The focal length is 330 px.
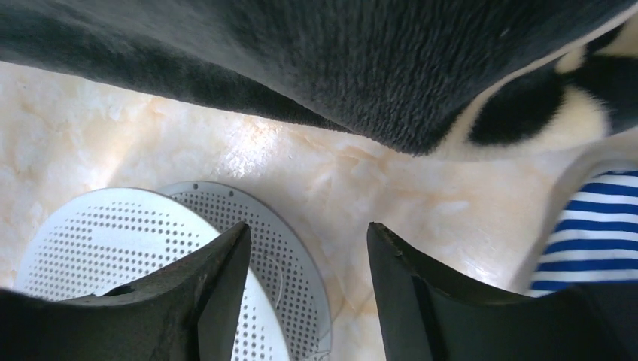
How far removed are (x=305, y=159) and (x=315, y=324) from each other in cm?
11.1

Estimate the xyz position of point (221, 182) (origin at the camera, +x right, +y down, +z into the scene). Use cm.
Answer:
(-7.0, 0.0, 23.3)

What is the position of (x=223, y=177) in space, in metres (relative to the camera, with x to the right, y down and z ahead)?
(-0.068, -0.003, 0.232)

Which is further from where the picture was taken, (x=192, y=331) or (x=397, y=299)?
(x=397, y=299)

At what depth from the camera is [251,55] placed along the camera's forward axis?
0.082m

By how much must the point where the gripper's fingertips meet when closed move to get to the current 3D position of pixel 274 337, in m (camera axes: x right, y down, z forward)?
(-0.017, 0.052, 0.003)

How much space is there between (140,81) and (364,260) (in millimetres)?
158

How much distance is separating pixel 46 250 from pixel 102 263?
44 millimetres

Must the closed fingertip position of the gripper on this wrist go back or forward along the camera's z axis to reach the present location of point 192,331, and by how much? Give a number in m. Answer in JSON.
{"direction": "back", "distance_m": 0.071}

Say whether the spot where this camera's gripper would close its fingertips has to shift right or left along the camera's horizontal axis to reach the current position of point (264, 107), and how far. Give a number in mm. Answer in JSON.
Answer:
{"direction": "left", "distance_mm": 23}

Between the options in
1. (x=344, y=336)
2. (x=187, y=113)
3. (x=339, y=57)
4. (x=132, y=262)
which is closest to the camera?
(x=339, y=57)

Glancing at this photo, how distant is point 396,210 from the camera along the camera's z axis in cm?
19.7

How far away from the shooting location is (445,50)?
62 millimetres

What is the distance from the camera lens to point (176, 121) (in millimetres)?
241

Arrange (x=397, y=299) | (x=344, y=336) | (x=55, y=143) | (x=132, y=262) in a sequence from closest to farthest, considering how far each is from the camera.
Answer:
(x=397, y=299), (x=132, y=262), (x=344, y=336), (x=55, y=143)

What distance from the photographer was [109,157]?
263mm

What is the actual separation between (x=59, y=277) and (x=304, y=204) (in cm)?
15.3

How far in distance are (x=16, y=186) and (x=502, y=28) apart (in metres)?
0.396

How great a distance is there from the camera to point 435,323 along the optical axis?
0.227ft

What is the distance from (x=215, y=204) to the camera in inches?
9.20

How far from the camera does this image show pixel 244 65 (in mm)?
90

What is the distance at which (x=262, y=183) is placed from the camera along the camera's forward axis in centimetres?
22.3

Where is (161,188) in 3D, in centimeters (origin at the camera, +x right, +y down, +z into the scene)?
(-12.1, 0.4, 24.9)

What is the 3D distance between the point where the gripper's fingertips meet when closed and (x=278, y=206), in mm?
75

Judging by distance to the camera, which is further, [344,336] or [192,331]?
[344,336]

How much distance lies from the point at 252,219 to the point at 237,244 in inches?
4.10

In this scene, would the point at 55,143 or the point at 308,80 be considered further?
the point at 55,143
